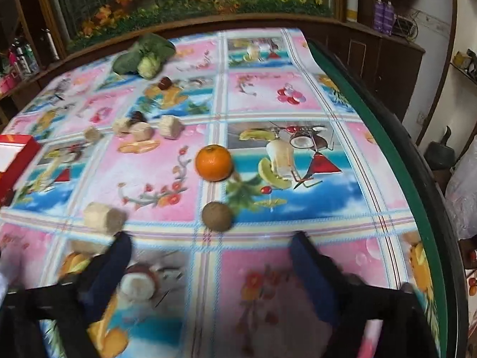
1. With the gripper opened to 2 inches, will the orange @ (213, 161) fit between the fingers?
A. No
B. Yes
B.
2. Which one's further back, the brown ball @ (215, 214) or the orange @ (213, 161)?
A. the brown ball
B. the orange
B.
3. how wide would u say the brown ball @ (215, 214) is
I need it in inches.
0.8 inches
